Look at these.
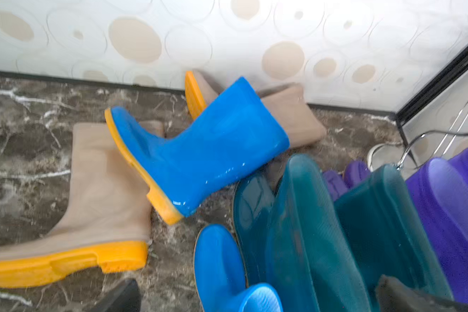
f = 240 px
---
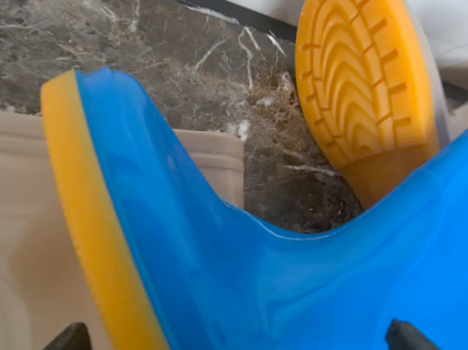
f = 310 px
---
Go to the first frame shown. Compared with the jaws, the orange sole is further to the left in the image.
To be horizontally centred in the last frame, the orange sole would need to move left.
